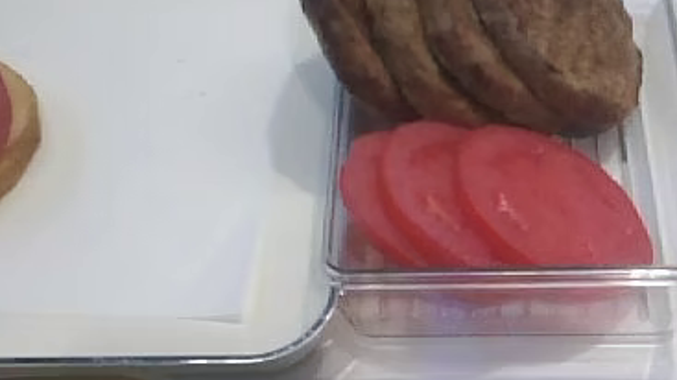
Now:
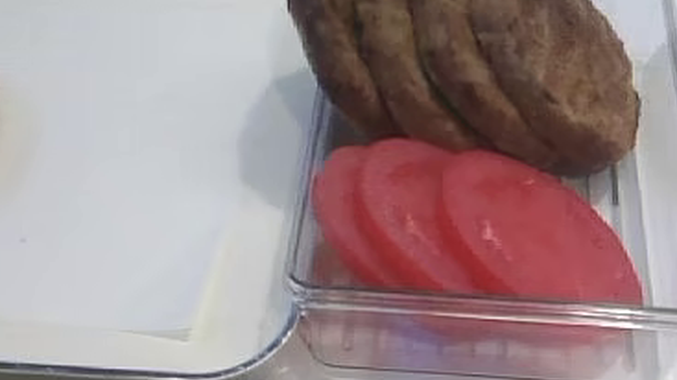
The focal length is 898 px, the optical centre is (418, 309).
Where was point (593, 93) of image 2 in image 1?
[594, 56]
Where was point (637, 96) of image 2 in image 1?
[639, 53]
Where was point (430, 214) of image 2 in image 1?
[449, 193]
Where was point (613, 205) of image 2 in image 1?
[621, 162]
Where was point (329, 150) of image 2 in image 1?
[351, 138]
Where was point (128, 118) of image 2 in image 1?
[164, 118]
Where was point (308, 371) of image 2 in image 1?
[351, 342]
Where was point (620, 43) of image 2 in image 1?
[619, 1]
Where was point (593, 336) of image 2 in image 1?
[607, 293]
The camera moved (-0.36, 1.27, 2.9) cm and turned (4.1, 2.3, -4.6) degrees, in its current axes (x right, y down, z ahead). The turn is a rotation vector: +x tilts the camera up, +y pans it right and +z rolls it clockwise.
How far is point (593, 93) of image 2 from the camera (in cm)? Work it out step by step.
Same point in image 1: (594, 56)
Lens distortion: small
Without the rotation = (594, 56) rotated by (-4.1, -2.3, 4.6) degrees = (571, 139)
Shift in y = 139 - 93 = 46 px
Pixels from centre = 139 - 309 = -170 px
Depth = (focal length * move down - pixels from centre * move ahead) / shift = (898 * 1.27 - (-170) * 2.9) / 46 = (1140.46 - (-493)) / 46 = 1633.46 / 46 = 35.5 cm
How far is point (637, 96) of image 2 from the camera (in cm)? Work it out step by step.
Same point in image 1: (639, 53)
Lens distortion: small
Without the rotation = (639, 53) rotated by (-4.1, -2.3, 4.6) degrees = (614, 140)
Shift in y = 140 - 96 = 44 px
Pixels from centre = 140 - 309 = -169 px
Depth = (focal length * move down - pixels from centre * move ahead) / shift = (898 * 1.27 - (-169) * 2.9) / 44 = (1140.46 - (-490.1)) / 44 = 1630.56 / 44 = 37.1 cm
